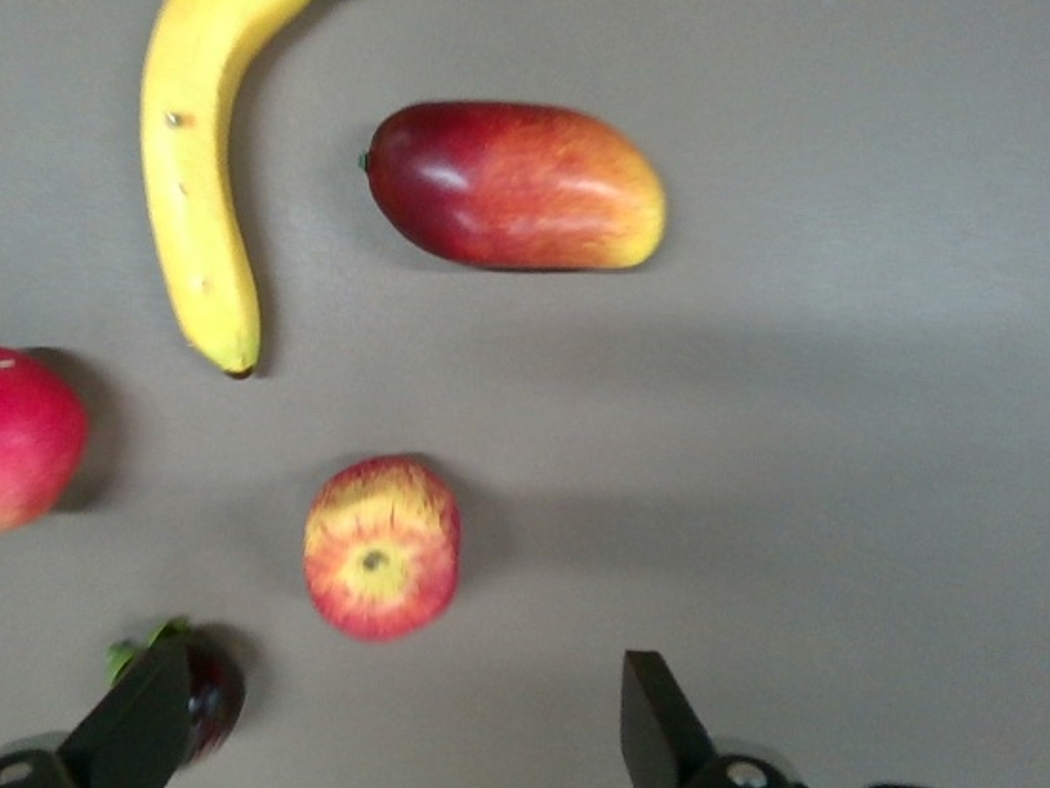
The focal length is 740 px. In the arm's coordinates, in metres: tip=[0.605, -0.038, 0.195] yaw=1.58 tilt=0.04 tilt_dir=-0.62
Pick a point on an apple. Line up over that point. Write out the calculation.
Apple: at (383, 547)
Where the gripper would land: (433, 527)
Gap right in the image ≈ -0.020 m
Gap up in the image ≈ -0.007 m
Image right, in the arm's axes = (cos(yaw), sin(yaw)) = (cos(1.58), sin(1.58)) = (-0.009, 1.000)
Image up, in the arm's axes = (-sin(yaw), cos(yaw)) = (-1.000, -0.009)
Move = gap right * image right + gap up * image up = -0.020 * (-0.009, 1.000) + (-0.007) * (-1.000, -0.009) = (0.007, -0.020) m
New position = tip + move = (0.605, -0.038) + (0.007, -0.020) = (0.612, -0.058) m
Length of the move = sqrt(0.007^2 + (-0.020)^2) = 0.021 m
Lined up before the move (within 0.02 m)? 0.021 >= 0.02, so no
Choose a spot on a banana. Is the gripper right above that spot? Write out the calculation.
Banana: at (198, 155)
Where the gripper would land: (433, 527)
Gap right in the image ≈ -0.093 m
Gap up in the image ≈ 0.151 m
Image right, in the arm's axes = (cos(yaw), sin(yaw)) = (cos(1.58), sin(1.58)) = (-0.009, 1.000)
Image up, in the arm's axes = (-sin(yaw), cos(yaw)) = (-1.000, -0.009)
Move = gap right * image right + gap up * image up = -0.093 * (-0.009, 1.000) + 0.151 * (-1.000, -0.009) = (-0.150, -0.094) m
New position = tip + move = (0.605, -0.038) + (-0.150, -0.094) = (0.455, -0.132) m
Length of the move = sqrt((-0.150)^2 + (-0.094)^2) = 0.177 m
Lined up (within 0.02 m)? 0.177 >= 0.02, so no
